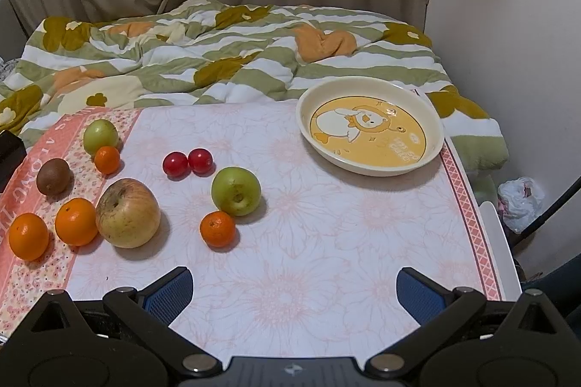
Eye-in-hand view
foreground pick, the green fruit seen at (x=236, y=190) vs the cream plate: The green fruit.
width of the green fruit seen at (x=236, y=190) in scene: 5.0 centimeters.
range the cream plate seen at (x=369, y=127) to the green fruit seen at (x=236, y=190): 21.9 centimeters.
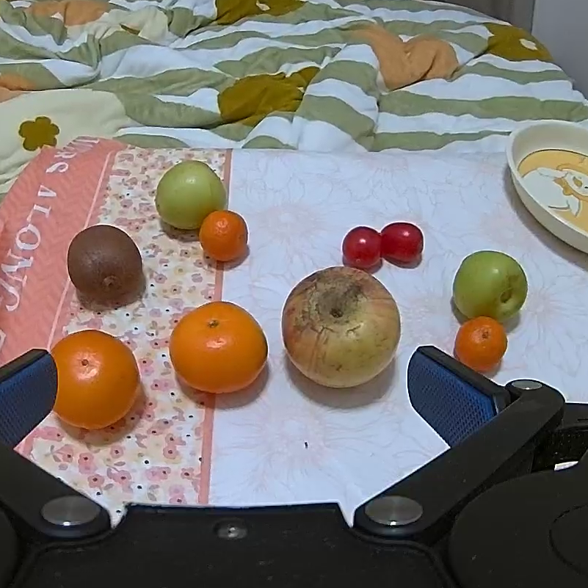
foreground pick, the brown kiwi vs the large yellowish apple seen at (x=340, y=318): The large yellowish apple.
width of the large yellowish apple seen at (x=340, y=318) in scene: 6.8 centimeters.
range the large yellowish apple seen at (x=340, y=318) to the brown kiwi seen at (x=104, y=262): 16.0 centimeters.
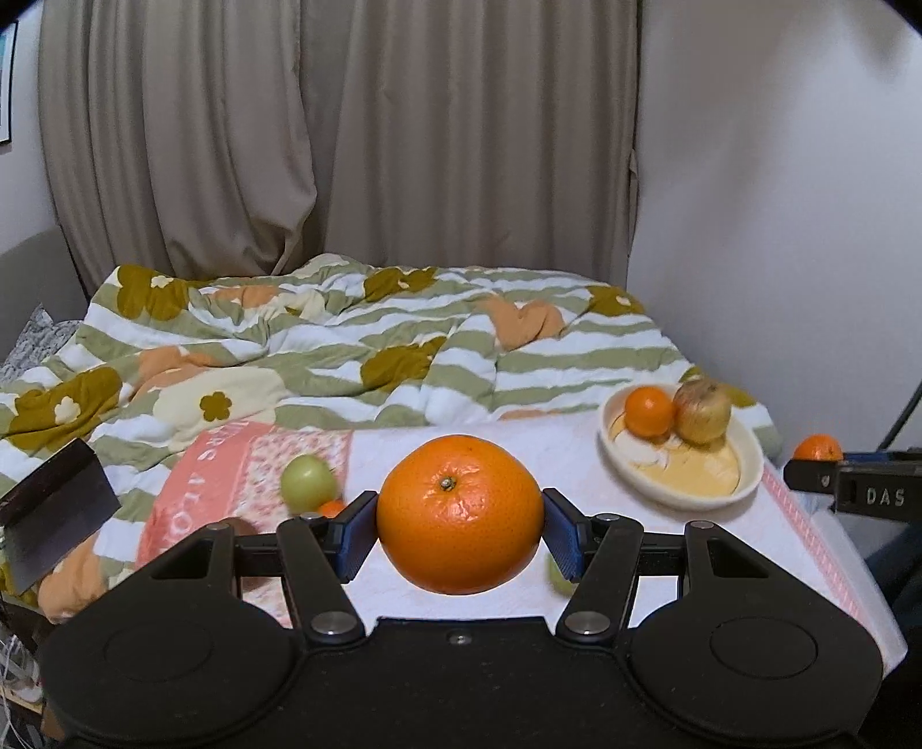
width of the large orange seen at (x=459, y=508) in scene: 5.2 centimeters.
